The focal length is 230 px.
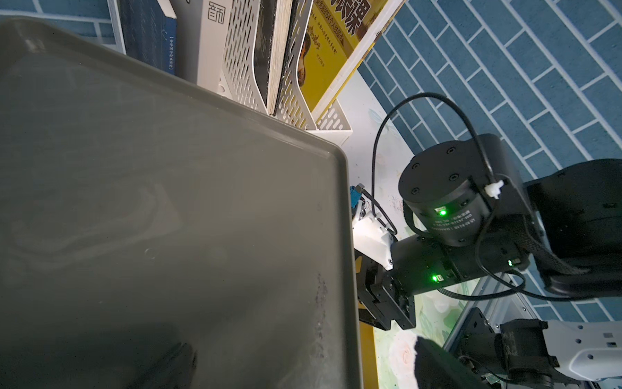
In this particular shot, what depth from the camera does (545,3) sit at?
0.492 m

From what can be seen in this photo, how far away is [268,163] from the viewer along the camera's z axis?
0.153 m

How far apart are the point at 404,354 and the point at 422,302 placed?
10.9 cm

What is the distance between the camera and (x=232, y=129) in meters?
0.150

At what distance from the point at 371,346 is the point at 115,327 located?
1.027ft

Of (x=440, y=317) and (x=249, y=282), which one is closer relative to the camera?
(x=249, y=282)

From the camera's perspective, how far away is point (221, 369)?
9.4 centimetres

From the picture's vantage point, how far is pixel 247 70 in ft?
1.273

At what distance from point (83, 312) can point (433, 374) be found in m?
0.131

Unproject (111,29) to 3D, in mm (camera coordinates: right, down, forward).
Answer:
(-337, -260, 402)

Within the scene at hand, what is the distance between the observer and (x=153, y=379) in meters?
0.064

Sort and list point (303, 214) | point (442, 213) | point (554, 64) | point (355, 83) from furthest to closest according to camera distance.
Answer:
point (355, 83) > point (554, 64) > point (442, 213) > point (303, 214)

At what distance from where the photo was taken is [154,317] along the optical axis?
3.60 inches

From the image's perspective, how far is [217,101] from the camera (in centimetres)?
14.9

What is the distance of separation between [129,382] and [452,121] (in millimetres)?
763

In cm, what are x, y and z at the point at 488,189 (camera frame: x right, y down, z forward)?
(11.5, -0.2, 15.5)

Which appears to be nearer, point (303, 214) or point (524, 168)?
point (303, 214)

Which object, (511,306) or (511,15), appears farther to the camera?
(511,306)

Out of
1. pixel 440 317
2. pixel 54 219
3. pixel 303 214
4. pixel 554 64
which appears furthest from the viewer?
pixel 554 64

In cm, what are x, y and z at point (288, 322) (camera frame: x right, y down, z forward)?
(-1.2, 6.2, 11.6)

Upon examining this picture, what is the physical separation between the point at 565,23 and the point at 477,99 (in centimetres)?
16.4

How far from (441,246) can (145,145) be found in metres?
0.238

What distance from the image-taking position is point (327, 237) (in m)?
0.150
